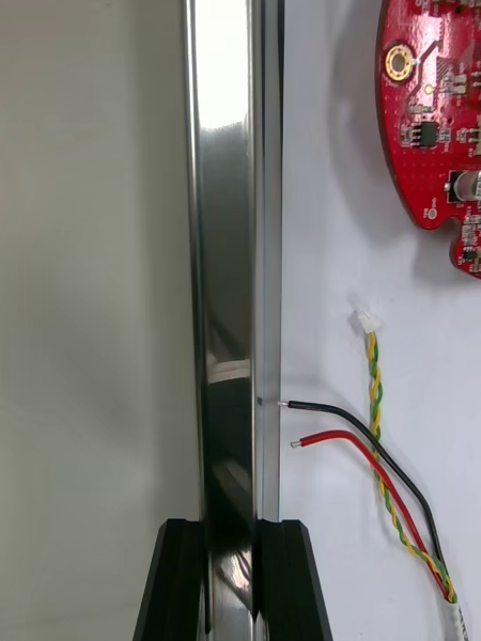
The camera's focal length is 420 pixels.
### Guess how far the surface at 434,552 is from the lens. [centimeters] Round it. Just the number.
14

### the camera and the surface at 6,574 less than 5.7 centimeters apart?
no

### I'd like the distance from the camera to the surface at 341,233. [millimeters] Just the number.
109

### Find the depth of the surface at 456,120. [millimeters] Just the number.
102

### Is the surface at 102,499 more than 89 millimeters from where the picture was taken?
yes

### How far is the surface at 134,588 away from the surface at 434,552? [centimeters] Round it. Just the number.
10

